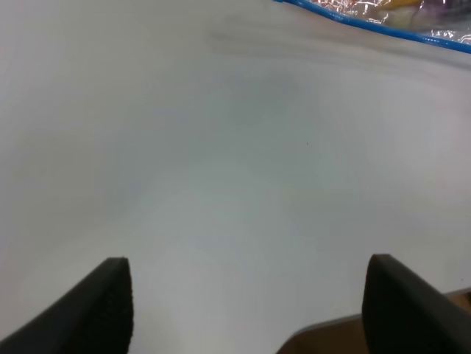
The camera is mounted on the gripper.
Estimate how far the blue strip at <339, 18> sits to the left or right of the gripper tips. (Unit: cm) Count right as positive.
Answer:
11.0
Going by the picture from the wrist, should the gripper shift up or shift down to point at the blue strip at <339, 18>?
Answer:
up
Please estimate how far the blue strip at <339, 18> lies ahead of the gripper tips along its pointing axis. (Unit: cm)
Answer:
42.7
